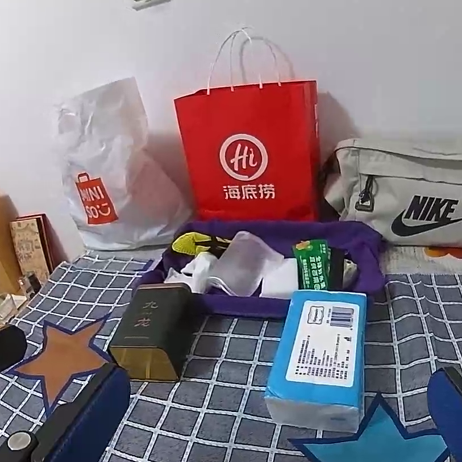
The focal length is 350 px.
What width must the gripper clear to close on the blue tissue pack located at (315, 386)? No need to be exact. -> 0.09 m
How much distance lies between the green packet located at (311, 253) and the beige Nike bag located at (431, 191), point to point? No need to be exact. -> 0.23 m
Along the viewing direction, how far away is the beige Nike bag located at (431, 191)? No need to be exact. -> 0.54 m
